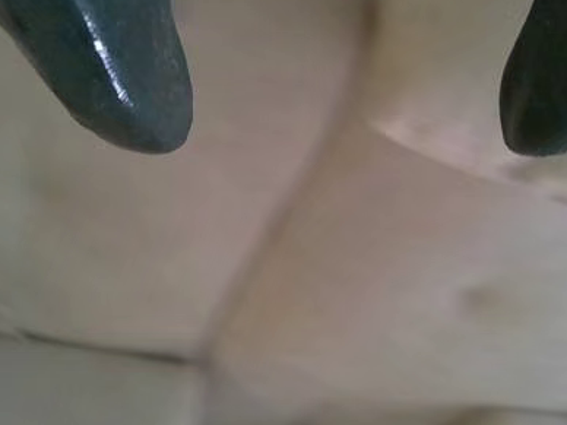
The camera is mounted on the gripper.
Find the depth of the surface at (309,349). 92.5 centimetres
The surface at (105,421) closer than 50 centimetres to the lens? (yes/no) no
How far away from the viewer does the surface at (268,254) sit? 79.8 centimetres
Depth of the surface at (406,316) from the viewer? 85.7 centimetres
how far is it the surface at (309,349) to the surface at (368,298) 15.4 centimetres
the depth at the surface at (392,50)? 40.5 centimetres
